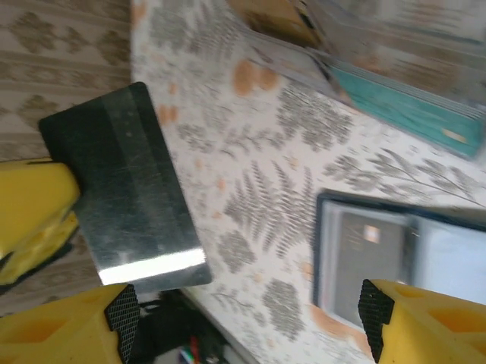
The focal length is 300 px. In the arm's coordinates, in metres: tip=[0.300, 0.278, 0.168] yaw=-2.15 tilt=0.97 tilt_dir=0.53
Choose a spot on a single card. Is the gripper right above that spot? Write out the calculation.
Single card: at (125, 190)
Spot straight below the gripper: (430, 228)
Offset right in the picture ≈ -0.054 m
Offset up in the picture ≈ 0.031 m
Picture right, in the arm's axes = (cos(yaw), sin(yaw)) = (cos(-2.15), sin(-2.15)) = (-0.547, -0.837)
Picture up, in the arm's axes = (-sin(yaw), cos(yaw)) = (0.837, -0.547)
Move = offset right · picture right + offset up · picture up = -0.054 · (-0.547, -0.837) + 0.031 · (0.837, -0.547) = (0.055, 0.028) m
Target = tip + move = (0.300, 0.278) + (0.055, 0.028) = (0.355, 0.306) m
Length of the move = √(0.055² + 0.028²) = 0.062 m
Lined up (within 0.02 m)? 0.062 ≥ 0.02, so no
